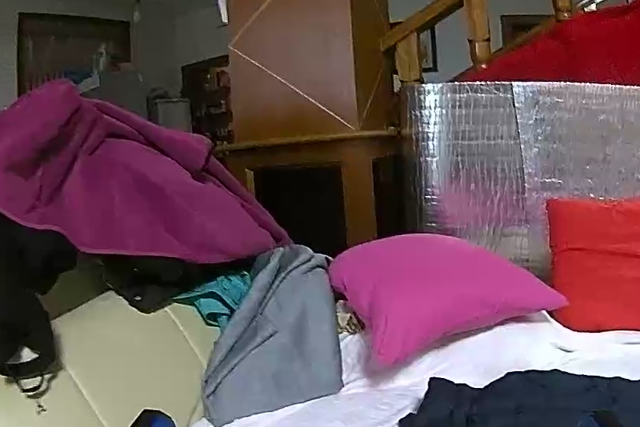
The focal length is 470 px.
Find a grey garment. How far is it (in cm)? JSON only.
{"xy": [277, 349], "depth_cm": 86.5}
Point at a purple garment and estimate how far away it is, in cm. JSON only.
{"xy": [120, 183], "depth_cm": 70.0}
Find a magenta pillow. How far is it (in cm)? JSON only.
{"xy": [417, 290], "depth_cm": 84.7}
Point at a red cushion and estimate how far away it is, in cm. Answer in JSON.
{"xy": [622, 255], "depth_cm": 108.1}
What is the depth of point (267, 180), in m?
1.261
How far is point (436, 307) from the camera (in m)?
0.826
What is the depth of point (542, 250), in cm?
127.2
